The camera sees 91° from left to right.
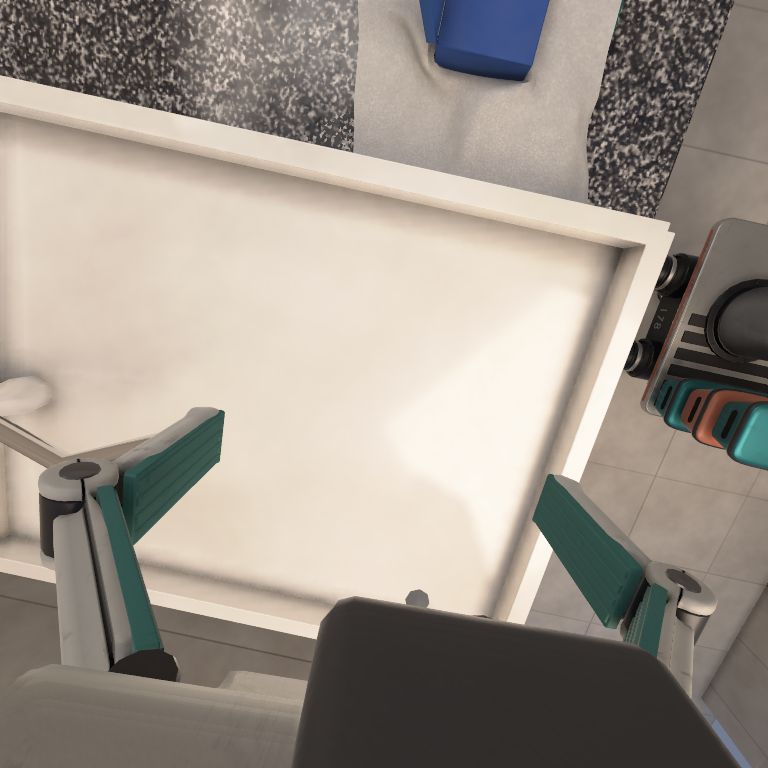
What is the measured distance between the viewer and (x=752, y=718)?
164.3 cm

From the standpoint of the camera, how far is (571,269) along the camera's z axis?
0.518 metres

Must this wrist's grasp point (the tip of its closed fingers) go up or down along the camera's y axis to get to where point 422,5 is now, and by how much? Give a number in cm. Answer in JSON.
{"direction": "up", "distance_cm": 47.2}

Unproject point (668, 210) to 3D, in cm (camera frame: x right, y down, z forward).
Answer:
(101.7, -62.0, 134.1)

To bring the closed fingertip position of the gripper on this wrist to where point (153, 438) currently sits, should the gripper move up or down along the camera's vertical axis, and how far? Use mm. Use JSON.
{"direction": "up", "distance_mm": 18}

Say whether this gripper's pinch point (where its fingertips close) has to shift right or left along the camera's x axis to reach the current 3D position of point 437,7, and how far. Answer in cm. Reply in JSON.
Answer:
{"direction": "right", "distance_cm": 6.5}

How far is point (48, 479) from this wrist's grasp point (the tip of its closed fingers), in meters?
0.113

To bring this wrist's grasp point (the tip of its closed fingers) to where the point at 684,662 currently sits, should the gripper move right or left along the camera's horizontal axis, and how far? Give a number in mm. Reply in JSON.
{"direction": "right", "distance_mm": 72}

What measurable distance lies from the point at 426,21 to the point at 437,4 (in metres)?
0.022

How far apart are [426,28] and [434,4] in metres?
0.028

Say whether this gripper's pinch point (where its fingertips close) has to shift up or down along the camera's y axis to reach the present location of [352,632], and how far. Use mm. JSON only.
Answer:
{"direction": "up", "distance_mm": 17}

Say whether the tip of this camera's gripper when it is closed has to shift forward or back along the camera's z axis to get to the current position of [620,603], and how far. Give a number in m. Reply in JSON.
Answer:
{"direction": "back", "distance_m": 0.052}

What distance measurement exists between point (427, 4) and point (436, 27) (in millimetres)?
51

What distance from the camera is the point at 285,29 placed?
549mm

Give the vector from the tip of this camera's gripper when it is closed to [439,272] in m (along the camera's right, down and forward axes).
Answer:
(0.078, -0.194, 0.359)

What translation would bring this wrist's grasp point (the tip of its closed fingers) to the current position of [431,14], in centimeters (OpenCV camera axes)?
(5.6, -47.3, 27.4)

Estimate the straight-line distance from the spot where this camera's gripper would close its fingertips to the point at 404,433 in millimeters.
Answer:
425

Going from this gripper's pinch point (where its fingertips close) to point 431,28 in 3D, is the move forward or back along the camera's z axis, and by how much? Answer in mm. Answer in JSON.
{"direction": "forward", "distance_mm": 297}

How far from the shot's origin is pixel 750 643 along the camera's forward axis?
1.714 m

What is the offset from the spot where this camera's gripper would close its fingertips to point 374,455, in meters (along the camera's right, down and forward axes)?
(-0.016, 0.078, 0.434)
